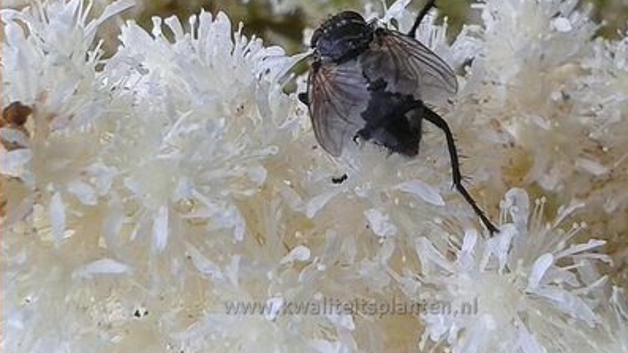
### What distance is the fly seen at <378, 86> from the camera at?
About 8.1 centimetres.

